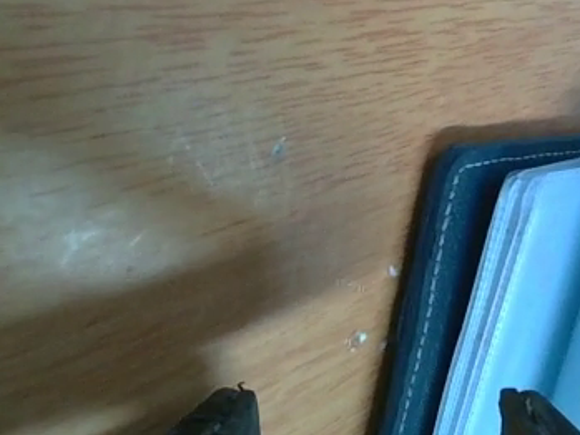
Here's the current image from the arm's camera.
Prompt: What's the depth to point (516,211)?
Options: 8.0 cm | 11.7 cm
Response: 11.7 cm

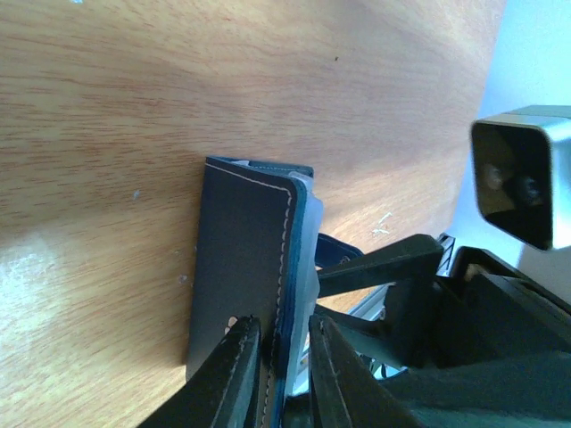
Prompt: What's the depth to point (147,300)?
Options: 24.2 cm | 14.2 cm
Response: 14.2 cm

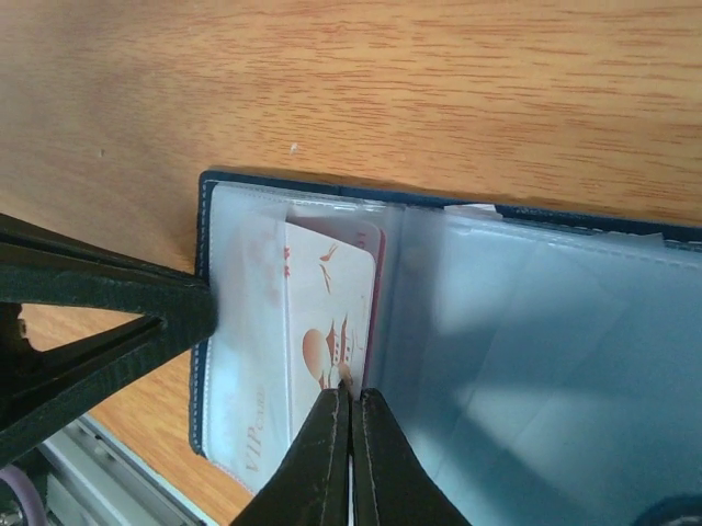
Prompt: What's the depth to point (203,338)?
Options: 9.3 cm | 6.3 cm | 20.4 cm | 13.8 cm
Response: 13.8 cm

